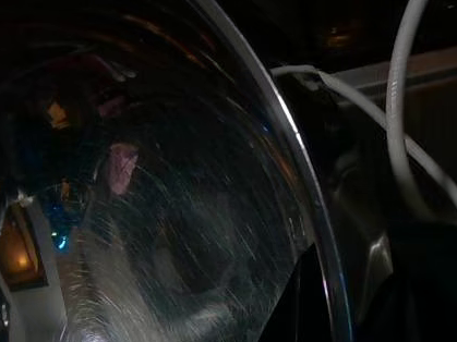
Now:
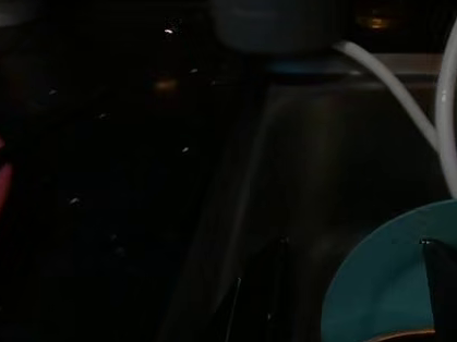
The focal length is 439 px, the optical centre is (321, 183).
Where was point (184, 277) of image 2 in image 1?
out of view
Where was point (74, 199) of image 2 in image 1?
hidden
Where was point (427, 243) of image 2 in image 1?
on the gripper
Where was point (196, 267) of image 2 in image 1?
out of view
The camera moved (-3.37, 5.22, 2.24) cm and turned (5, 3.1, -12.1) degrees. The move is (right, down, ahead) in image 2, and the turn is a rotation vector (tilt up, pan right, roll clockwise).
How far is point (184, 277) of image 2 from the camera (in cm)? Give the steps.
Match in image 1: out of view, so can't triangulate
Depth ≈ 18.1 cm
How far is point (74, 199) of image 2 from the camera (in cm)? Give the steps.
Match in image 1: hidden, so can't triangulate
Depth ≈ 21.2 cm
